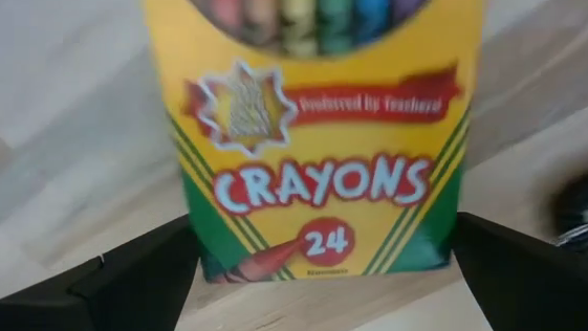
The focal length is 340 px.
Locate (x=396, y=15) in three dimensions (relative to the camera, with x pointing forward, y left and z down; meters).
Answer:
(0.069, -0.021, -0.031)

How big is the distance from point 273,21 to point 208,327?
0.416ft

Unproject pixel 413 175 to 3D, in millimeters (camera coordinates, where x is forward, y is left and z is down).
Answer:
(83, -29, 2)

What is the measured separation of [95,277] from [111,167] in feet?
0.191

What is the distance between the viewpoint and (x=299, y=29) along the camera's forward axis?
0.228 feet

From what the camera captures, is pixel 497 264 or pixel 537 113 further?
pixel 537 113

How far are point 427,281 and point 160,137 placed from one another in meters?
0.114

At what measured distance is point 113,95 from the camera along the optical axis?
0.105m

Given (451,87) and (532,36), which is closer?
(451,87)

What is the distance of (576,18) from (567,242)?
0.258ft

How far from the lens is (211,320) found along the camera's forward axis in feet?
0.464

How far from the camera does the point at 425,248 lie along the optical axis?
0.093 m

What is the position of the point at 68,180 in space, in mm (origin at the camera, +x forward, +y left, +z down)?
(116, 77, 5)

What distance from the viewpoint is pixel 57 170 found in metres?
0.114

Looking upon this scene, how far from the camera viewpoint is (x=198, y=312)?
0.140 meters

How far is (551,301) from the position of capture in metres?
0.069

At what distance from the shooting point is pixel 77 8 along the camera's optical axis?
0.311 feet

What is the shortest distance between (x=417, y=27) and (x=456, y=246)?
6.7cm

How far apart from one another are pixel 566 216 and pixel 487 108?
0.053 metres

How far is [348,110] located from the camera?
76 millimetres

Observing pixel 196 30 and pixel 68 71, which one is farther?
pixel 68 71
